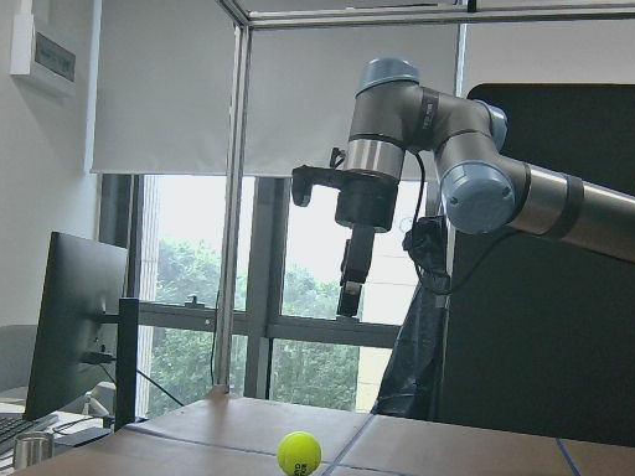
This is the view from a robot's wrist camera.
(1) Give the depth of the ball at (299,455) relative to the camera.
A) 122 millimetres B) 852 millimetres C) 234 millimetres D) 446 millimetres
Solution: B)
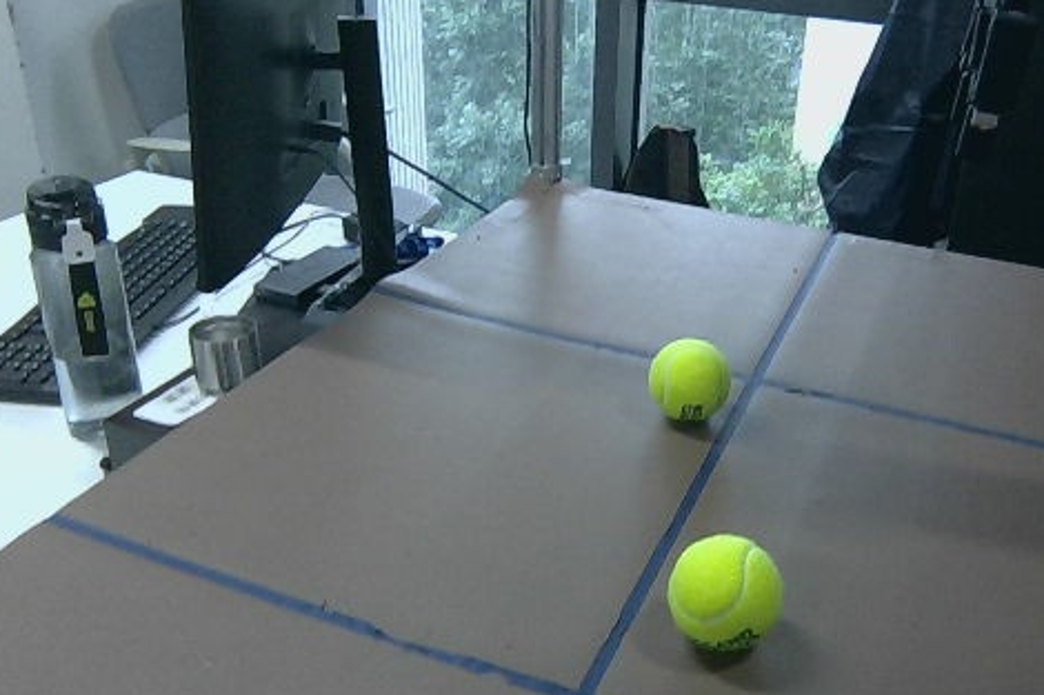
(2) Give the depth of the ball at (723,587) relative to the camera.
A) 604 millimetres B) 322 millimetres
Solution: A)
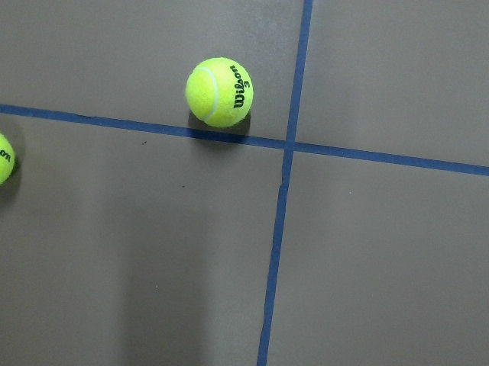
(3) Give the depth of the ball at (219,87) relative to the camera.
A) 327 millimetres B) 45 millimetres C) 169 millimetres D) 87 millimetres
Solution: A)
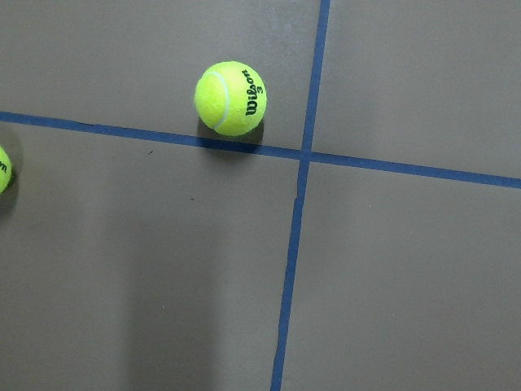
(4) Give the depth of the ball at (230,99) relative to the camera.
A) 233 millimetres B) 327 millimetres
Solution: B)
